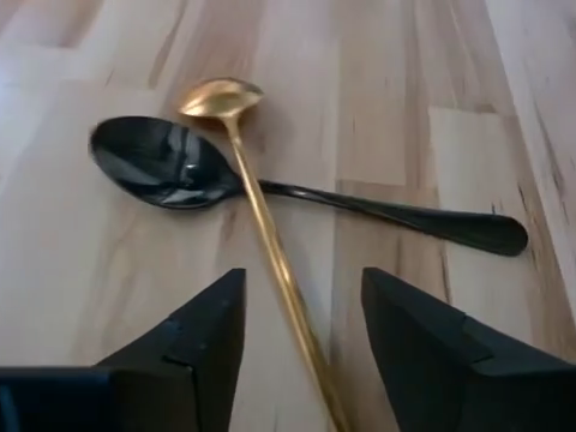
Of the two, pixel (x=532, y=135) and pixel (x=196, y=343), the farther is pixel (x=532, y=135).
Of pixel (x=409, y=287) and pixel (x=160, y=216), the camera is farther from pixel (x=160, y=216).
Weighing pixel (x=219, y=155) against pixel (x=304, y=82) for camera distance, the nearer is pixel (x=219, y=155).
